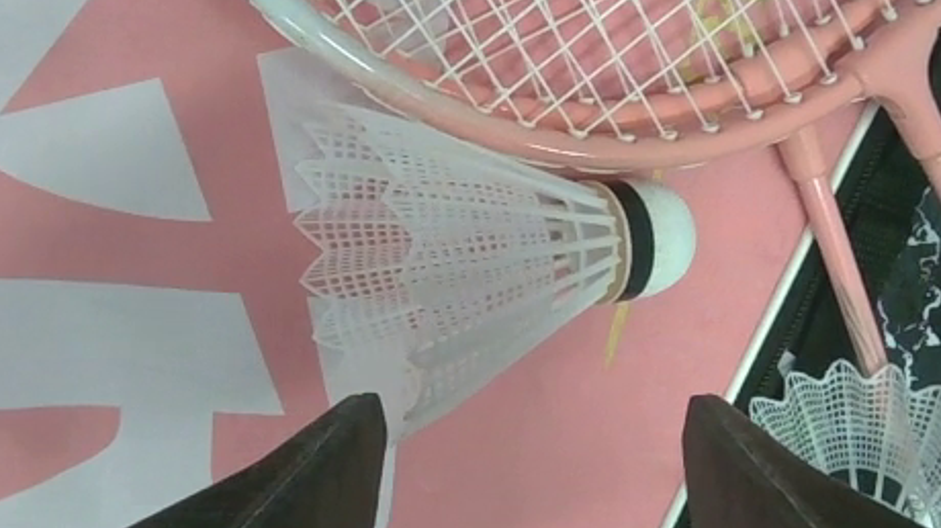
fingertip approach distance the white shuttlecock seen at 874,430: 44 millimetres
